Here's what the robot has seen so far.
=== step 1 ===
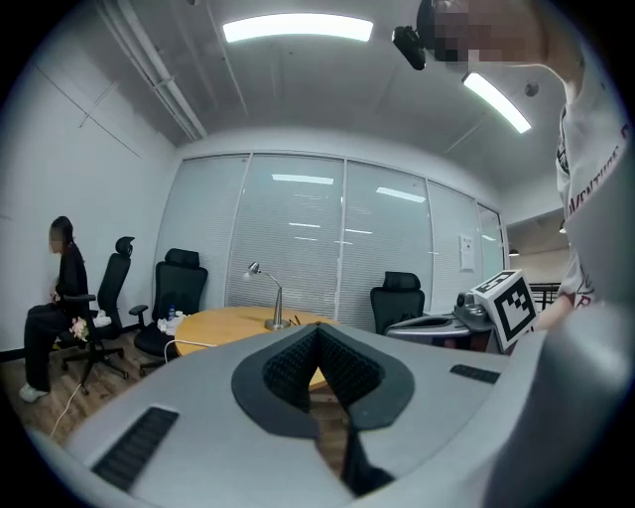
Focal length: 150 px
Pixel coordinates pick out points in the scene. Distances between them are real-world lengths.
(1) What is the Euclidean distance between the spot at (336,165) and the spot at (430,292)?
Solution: about 176 centimeters
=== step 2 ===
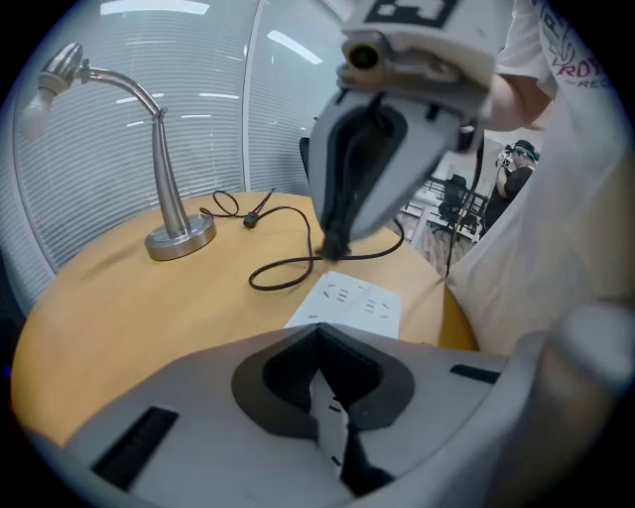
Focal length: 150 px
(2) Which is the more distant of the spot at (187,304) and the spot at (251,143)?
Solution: the spot at (251,143)
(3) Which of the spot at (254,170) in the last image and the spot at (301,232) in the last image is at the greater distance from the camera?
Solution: the spot at (254,170) in the last image
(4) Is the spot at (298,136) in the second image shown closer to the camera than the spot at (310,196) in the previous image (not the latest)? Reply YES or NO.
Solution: YES
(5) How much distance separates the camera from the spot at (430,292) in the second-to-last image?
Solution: about 139 centimeters
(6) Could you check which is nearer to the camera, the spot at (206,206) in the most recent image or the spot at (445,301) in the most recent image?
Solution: the spot at (445,301) in the most recent image
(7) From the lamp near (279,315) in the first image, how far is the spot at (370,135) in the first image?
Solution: about 226 centimeters
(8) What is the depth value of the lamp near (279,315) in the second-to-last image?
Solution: about 84 centimeters
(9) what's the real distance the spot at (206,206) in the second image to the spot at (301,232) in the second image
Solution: about 37 centimeters
